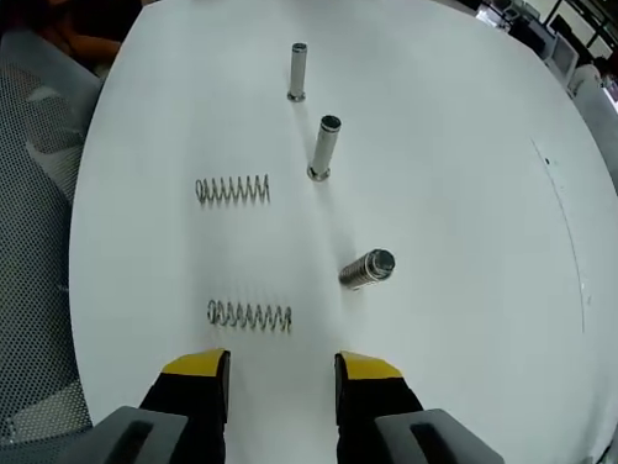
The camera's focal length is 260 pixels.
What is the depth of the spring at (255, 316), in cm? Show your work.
True size ≈ 5.5 cm
Edges: (207, 312), (290, 319)
Size in pixels = sqrt((290 - 207)^2 + (319 - 312)^2) = 83 px
Depth = focal length * true size / size in pixels = 260 * 5.5 / 83 = 17.2 cm
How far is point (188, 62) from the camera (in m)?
0.235
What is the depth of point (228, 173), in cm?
19.2
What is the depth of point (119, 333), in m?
0.158
